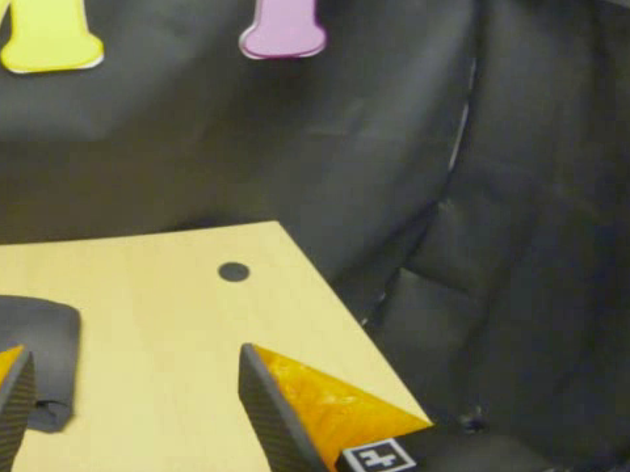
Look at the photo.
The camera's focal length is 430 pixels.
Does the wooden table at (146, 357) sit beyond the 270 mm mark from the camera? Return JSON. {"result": true}
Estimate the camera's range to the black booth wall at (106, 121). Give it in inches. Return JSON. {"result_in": 21.6}
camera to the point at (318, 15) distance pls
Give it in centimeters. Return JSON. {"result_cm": 63.0}
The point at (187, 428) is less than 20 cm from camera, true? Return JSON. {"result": false}
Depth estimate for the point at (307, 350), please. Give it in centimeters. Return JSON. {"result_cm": 58.7}
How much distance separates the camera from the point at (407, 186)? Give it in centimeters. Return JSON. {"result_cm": 90.5}
